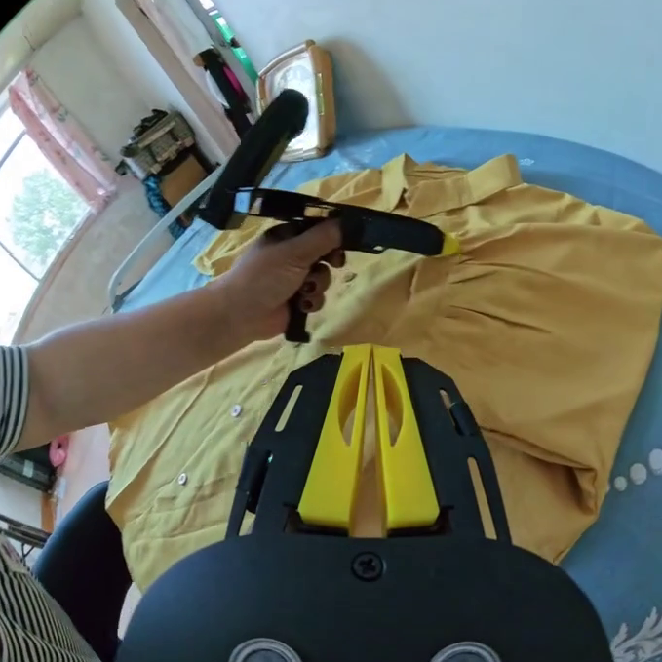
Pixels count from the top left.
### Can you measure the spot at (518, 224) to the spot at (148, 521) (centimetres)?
Just about 62.3 cm.

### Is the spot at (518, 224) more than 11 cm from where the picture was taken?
Yep.

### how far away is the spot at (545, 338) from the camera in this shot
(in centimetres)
Around 19.5 cm.

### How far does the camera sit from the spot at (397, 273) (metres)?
I'd estimate 0.332 m.

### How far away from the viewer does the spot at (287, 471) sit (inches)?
Looks like 2.6 in.

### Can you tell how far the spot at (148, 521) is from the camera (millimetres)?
Looks like 294 mm.

